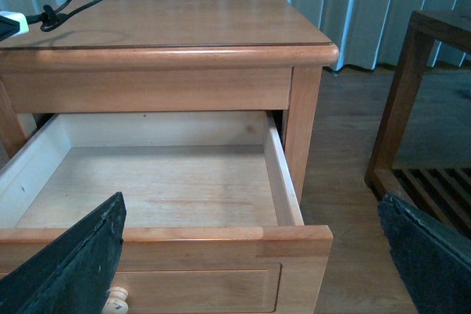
<question>Which way is the charger near (10, 21) from the gripper, left or right?</question>
<answer>left</answer>
<question>What's the horizontal offset of the drawer near (159, 182) from the tool tip in this view, in centimetres? Round it.</question>
<answer>left 10</answer>
<question>How far past the fingertips, in the pointing direction, is the drawer near (159, 182), in centimetres? Round it.</question>
<answer>29</answer>
<question>How far forward is the charger near (10, 21), measured from the fingertips along where the gripper points, in centimetres? Round it.</question>
<answer>26</answer>
